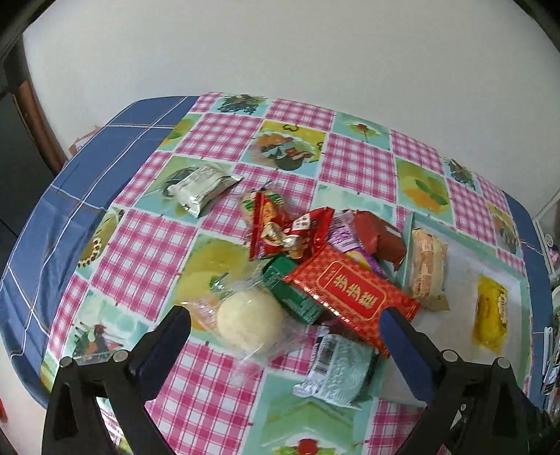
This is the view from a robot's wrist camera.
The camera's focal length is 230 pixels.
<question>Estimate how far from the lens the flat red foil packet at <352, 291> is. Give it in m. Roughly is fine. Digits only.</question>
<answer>0.18</answer>
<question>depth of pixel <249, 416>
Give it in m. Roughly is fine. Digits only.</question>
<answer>0.15</answer>
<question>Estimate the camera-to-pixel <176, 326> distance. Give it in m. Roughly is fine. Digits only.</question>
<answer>0.08</answer>
